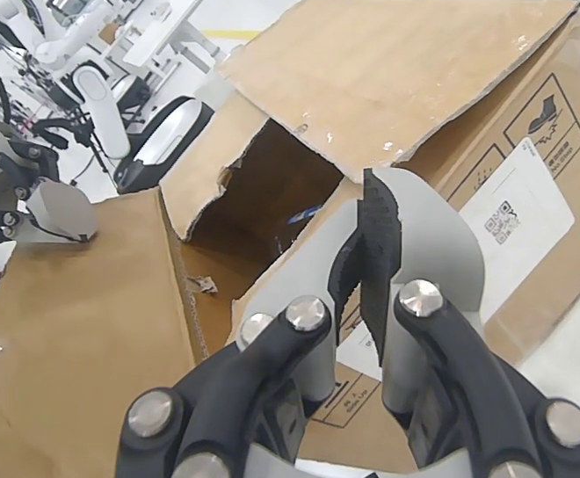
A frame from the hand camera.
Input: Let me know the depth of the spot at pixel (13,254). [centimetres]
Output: Approximately 35 centimetres.
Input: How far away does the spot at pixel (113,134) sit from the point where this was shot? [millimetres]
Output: Estimated at 2205 millimetres.
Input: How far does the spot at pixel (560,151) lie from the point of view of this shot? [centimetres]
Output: 18 centimetres.
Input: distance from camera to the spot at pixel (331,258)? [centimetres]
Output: Approximately 10 centimetres.
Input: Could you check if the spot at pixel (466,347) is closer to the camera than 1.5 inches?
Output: nope
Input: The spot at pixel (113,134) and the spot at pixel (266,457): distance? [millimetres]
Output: Roughly 2371 millimetres.
